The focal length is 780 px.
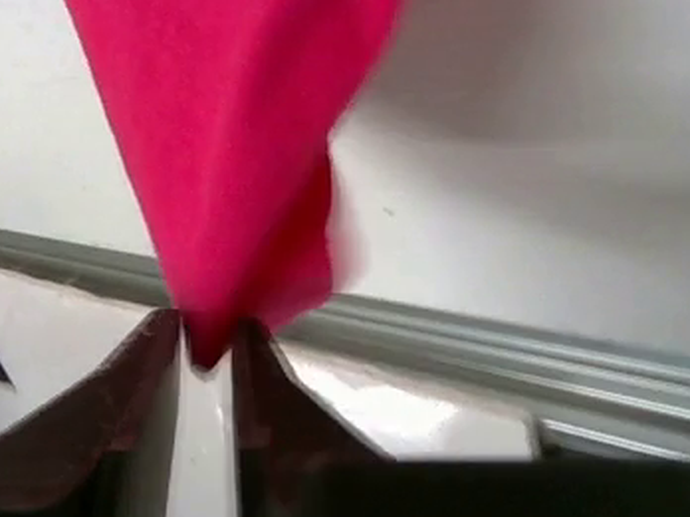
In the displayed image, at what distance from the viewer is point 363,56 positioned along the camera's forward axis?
0.579 feet

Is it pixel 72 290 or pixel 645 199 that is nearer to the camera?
pixel 645 199

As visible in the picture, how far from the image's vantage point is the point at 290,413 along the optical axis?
0.316 feet

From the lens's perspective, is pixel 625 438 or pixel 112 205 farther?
pixel 112 205

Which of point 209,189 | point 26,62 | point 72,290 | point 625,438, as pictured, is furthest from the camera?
point 72,290

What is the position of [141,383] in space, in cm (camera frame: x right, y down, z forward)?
(-2.9, 1.8, 11.0)

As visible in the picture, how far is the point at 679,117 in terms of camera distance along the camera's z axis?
0.201m

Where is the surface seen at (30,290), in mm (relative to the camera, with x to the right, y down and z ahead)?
(-190, 19, 451)

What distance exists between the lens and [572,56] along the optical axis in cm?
20.5

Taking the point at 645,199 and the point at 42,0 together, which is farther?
the point at 42,0

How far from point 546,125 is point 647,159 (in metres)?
0.027

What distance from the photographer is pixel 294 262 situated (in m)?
0.167

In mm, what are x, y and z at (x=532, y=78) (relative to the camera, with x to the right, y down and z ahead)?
(49, -48, 214)

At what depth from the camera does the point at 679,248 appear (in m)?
0.223

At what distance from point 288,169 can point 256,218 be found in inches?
0.54

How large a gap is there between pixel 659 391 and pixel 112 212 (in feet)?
0.805

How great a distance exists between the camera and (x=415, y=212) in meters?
0.264

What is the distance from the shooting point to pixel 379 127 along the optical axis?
0.251 metres

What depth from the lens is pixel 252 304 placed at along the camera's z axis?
155 mm

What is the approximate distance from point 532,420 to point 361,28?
17.1cm

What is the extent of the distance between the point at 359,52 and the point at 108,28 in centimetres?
5.9

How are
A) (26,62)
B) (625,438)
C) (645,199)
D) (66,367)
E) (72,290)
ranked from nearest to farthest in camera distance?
(66,367), (645,199), (625,438), (26,62), (72,290)

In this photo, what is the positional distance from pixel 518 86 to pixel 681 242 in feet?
0.199
